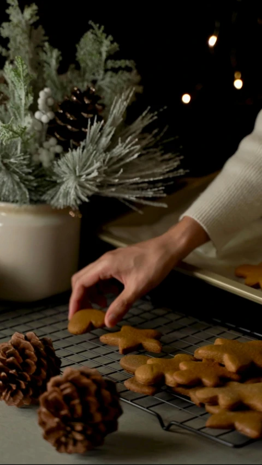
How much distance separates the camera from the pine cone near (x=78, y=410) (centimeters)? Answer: 82.6 centimeters.
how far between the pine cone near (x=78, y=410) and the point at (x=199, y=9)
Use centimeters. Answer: 66.0 centimeters.
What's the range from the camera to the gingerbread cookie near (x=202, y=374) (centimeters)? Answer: 90.5 centimeters.
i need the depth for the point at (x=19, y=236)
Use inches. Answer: 43.0 inches.
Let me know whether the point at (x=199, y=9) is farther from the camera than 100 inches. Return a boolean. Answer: False
